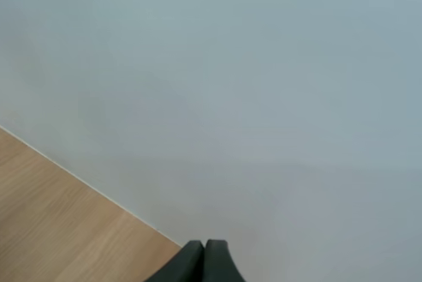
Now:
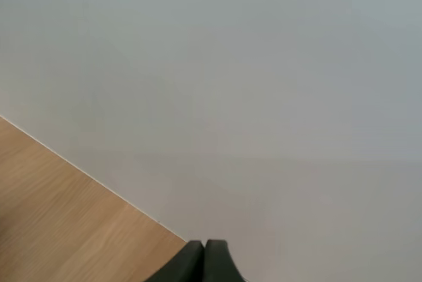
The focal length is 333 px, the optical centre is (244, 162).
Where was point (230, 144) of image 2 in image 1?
[229, 150]
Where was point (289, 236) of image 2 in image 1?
[295, 246]
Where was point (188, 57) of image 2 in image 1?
[181, 57]
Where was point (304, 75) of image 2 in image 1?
[308, 74]
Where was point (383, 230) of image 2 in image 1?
[397, 241]
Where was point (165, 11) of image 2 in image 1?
[154, 6]
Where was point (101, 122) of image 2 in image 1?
[93, 127]
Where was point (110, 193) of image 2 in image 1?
[107, 200]
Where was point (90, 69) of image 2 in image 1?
[78, 71]
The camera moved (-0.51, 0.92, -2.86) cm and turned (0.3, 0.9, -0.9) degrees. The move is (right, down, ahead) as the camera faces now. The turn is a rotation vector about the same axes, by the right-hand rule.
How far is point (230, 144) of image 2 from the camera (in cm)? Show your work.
Match in image 1: (229, 150)
Lens distortion: small
Corrected for the turn = (229, 150) rotated by (-0.3, -0.9, 0.9) degrees = (224, 151)
Shift in y = 151 - 144 = 7 px, too small to triangulate
Depth by eye ≈ 37.1 cm
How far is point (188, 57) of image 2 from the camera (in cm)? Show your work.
Match in image 1: (181, 57)
Lens distortion: small
Corrected for the turn = (181, 57) rotated by (-0.3, -0.9, 0.9) degrees = (177, 58)
Shift in x = 177 - 188 = -11 px
Pixels from centre = 177 - 244 = -67 px
Depth = (focal length * move right - pixels from centre * move ahead) / shift = (333 * (-0.51) - (-67) * (-2.86)) / (-11) = (-169.83 - 191.62) / (-11) = -361.45 / (-11) = 32.9 cm
